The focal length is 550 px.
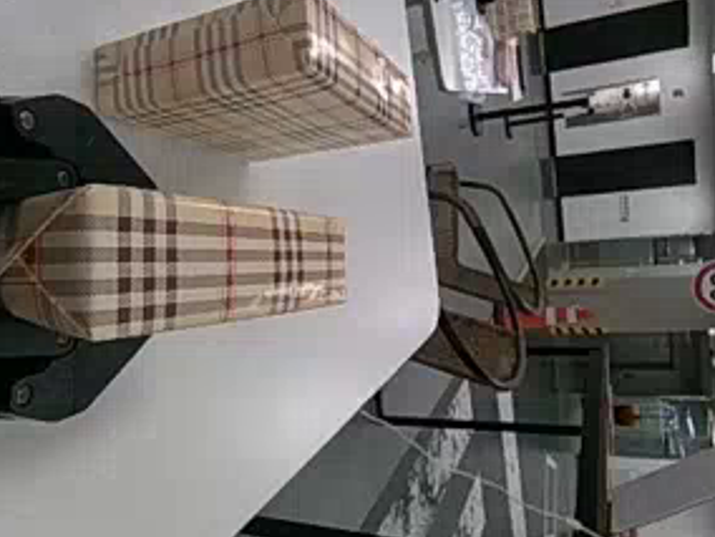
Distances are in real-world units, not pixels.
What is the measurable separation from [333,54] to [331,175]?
20.9 cm

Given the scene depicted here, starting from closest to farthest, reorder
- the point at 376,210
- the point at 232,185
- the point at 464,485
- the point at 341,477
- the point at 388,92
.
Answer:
the point at 388,92 < the point at 232,185 < the point at 376,210 < the point at 341,477 < the point at 464,485

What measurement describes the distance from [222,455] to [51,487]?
0.313ft

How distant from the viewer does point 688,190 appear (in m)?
8.75

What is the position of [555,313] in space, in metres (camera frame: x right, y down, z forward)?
(1.680, 0.383, 4.597)

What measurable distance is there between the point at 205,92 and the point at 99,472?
15.9 centimetres

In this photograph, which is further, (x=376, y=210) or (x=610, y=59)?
(x=610, y=59)

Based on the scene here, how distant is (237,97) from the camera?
0.21 m

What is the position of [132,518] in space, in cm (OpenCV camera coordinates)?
(-9.7, 10.7, 24.0)

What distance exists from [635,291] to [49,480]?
27.275ft

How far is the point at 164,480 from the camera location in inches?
10.13

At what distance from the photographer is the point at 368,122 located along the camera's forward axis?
9.81 inches

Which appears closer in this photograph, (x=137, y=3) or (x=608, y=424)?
(x=137, y=3)

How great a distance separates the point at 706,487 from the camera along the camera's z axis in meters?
0.93

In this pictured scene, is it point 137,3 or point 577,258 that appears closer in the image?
point 137,3

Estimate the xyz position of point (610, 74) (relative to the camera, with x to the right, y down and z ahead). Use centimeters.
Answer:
(419.2, -322.0, 879.6)

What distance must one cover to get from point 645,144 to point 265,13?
1008.6 centimetres

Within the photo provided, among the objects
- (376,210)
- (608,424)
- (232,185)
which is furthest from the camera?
(608,424)

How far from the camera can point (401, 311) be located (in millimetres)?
532

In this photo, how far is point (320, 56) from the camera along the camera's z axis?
0.20m

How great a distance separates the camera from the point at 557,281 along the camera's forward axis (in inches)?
313.04

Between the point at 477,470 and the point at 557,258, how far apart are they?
20.903 feet

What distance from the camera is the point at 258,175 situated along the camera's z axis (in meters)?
0.33
